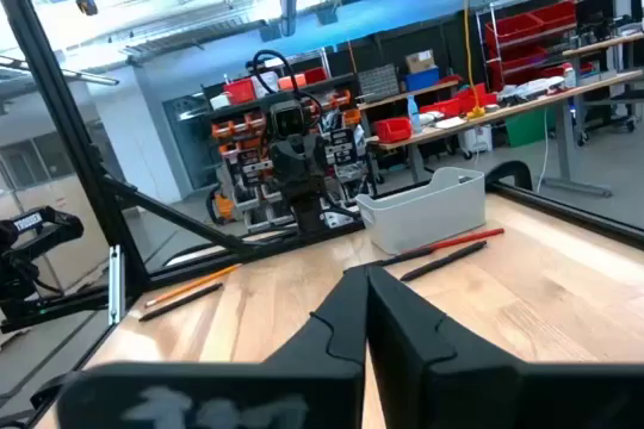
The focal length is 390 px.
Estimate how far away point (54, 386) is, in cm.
48.9
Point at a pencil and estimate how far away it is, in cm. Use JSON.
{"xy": [217, 274], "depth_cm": 73.4}
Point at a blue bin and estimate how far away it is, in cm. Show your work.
Position in the image: (423, 79)
Edges: (406, 84), (439, 75)
Apparent size = sqrt((439 - 406)^2 + (84 - 75)^2) = 34 px
Actual size: about 37.3 cm
Distance = focal length * actual size / apparent size = 390 * 37.3 / 34 = 427.9 cm
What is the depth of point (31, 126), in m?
4.292
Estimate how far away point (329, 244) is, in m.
0.739
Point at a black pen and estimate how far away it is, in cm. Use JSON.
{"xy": [474, 248], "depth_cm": 54.9}
